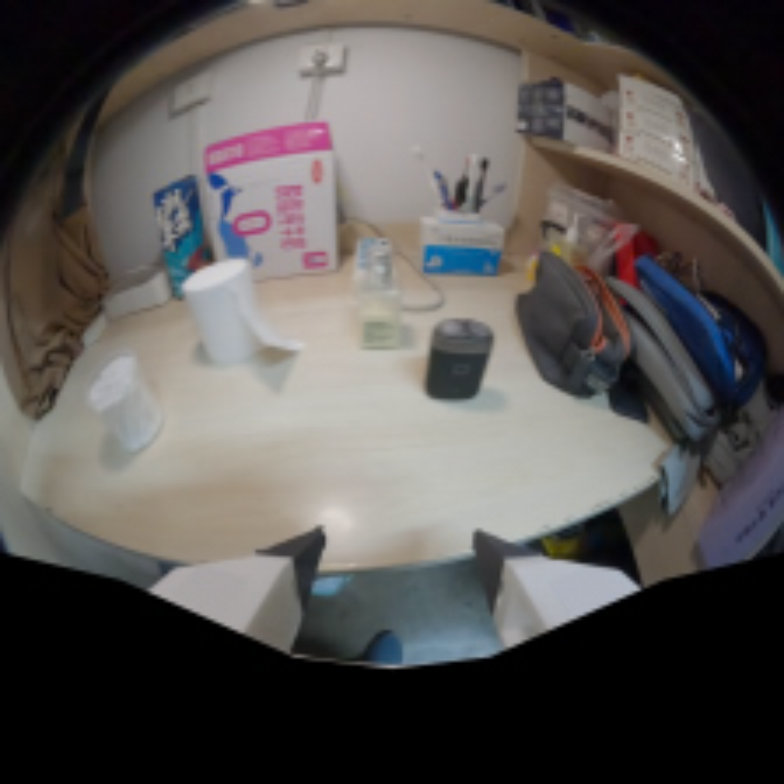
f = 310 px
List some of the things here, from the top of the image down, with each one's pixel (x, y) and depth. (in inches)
pink and white box: [271, 204]; 15.4 in
blue snack package: [176, 208]; 13.2 in
blue and white box: [460, 243]; 18.4 in
clear plastic bottle: [379, 295]; 12.0 in
white paper roll: [229, 320]; 11.5 in
gray pouch: [575, 334]; 10.8 in

